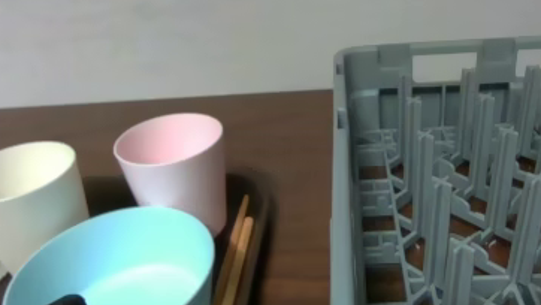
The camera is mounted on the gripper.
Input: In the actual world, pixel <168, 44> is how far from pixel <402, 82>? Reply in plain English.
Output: The direct distance between pixel <168, 44> and pixel <402, 82> works out to 0.312 m.
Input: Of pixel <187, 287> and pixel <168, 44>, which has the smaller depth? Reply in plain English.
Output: In the depth comparison of pixel <187, 287> and pixel <168, 44>, the closer one is pixel <187, 287>.
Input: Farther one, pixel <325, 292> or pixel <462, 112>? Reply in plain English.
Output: Ranking pixel <325, 292> and pixel <462, 112> by depth, the farther comes out as pixel <462, 112>.
